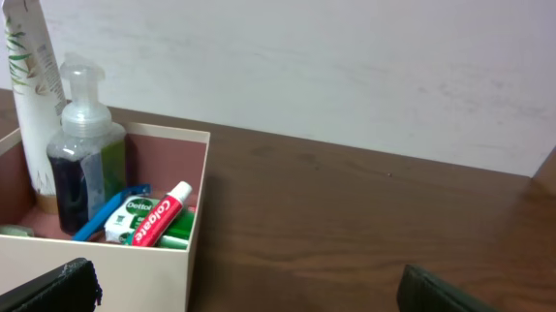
### Required end-effector translation to the white tube in cm?
left 17, then up 4, then forward 20

